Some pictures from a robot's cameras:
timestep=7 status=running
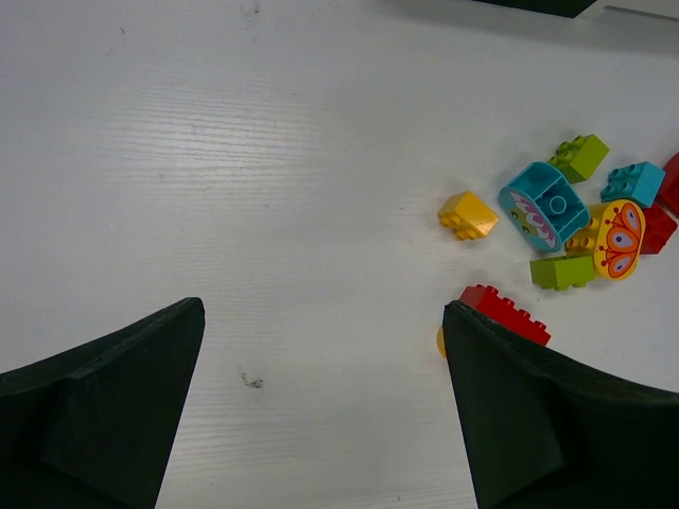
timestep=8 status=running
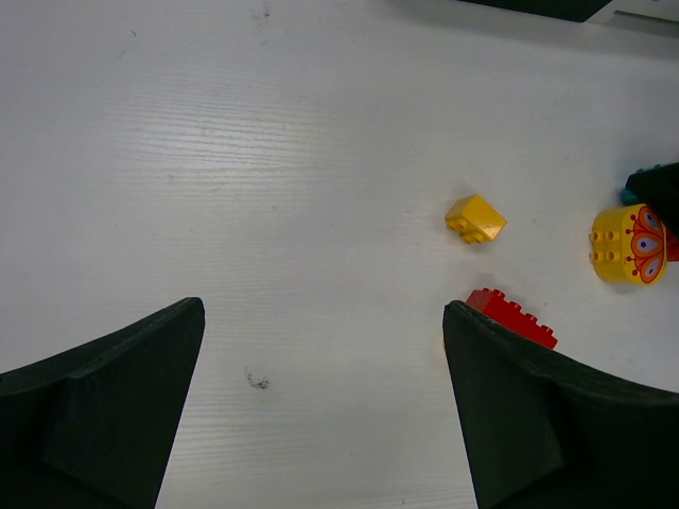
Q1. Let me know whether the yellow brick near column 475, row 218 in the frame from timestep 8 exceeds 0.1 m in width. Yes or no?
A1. No.

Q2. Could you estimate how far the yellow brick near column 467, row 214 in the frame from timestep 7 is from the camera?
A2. 0.294 m.

